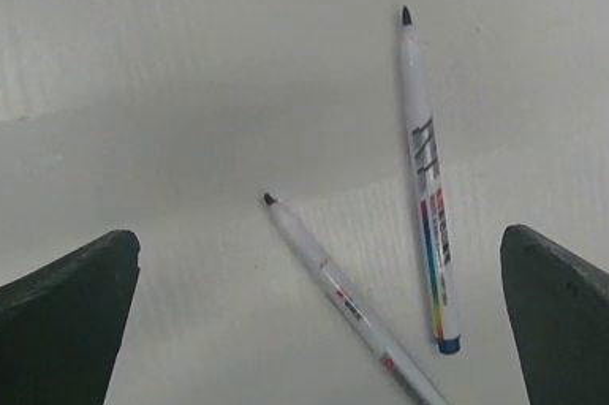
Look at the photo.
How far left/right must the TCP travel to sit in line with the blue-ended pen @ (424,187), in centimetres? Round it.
4 cm right.

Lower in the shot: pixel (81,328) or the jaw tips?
Pixel (81,328).

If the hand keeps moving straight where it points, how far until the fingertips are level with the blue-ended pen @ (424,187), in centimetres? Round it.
6 cm.

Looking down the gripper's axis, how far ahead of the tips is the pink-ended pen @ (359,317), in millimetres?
25 mm.

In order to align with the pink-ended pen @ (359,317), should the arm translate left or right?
Right.

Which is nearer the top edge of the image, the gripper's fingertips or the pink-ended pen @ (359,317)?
The gripper's fingertips.

